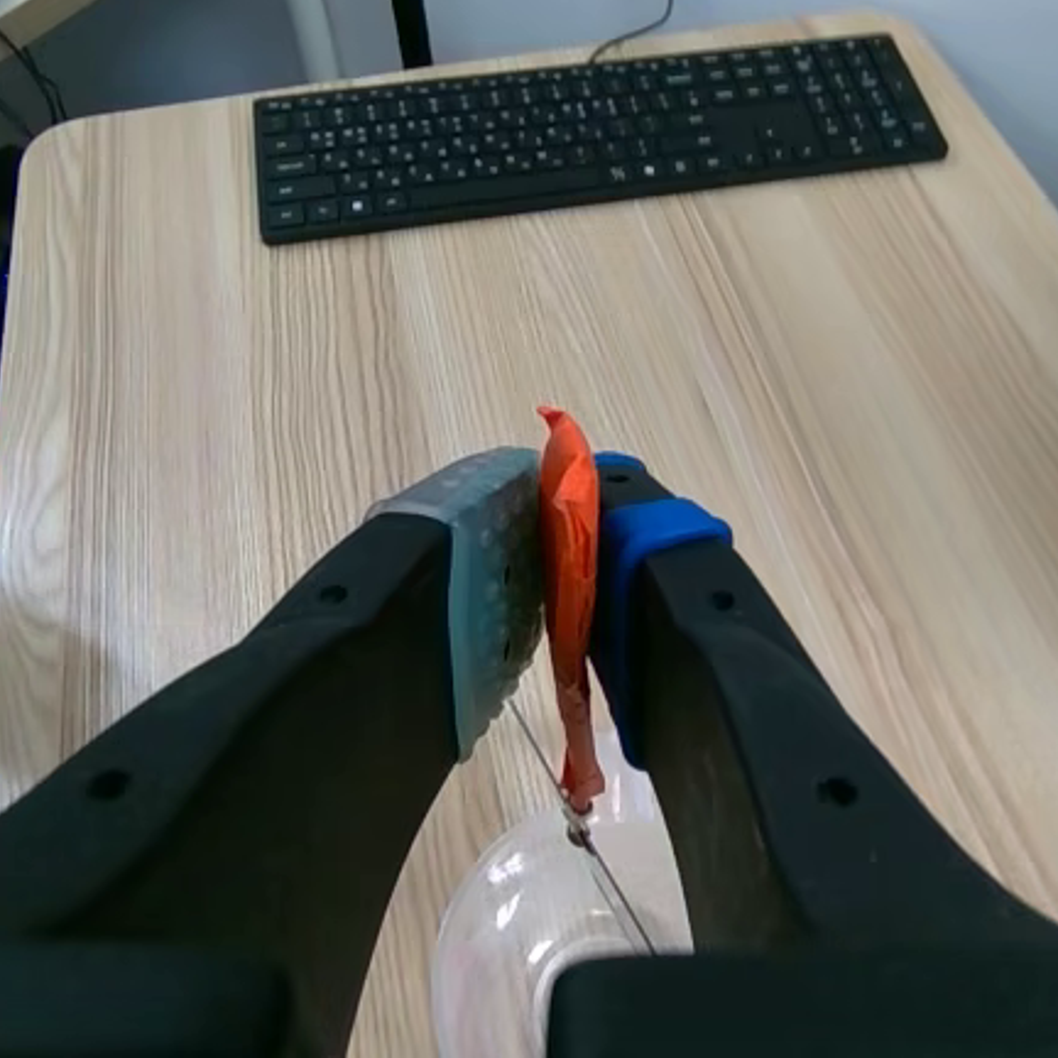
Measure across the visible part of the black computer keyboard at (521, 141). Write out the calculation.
Actual size ≈ 41.5 cm
Endpoints: (257, 173), (918, 95)
Size in the image = √((918 − 257)² + (173 − 95)²) = 666 px
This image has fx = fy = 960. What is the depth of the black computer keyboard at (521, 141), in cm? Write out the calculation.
Depth = focal length × actual size ÷ size in the image = 960 × 41.5 ÷ 666 = 59.8 cm
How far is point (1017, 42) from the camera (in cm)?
67.1
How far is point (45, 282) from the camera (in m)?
0.521
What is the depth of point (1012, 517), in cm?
46.4
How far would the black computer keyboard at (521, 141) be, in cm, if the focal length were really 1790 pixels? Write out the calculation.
Depth = focal length × actual size ÷ size in the image = 1790 × 41.5 ÷ 666 = 111.5 cm
